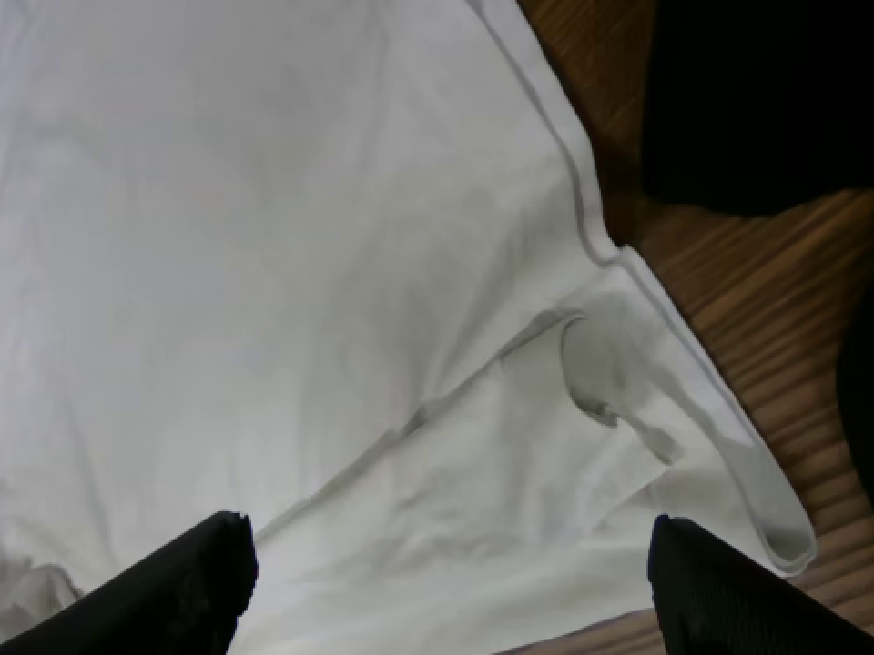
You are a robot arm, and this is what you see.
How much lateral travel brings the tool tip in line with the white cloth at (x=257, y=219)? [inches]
left by 2.9
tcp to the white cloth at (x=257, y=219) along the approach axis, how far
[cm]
14.5
